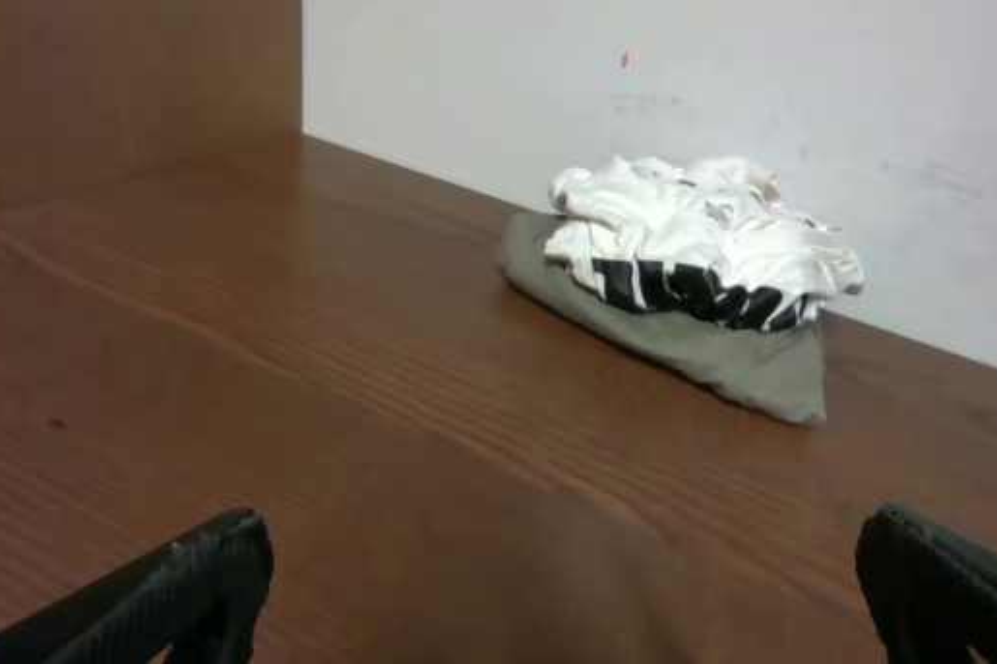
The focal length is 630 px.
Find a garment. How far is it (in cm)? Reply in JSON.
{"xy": [682, 239], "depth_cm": 43.8}
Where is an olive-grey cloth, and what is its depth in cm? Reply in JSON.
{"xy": [759, 366], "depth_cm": 42.8}
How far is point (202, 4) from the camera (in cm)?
55.2
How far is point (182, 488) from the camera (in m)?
0.290
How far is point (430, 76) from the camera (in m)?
0.633
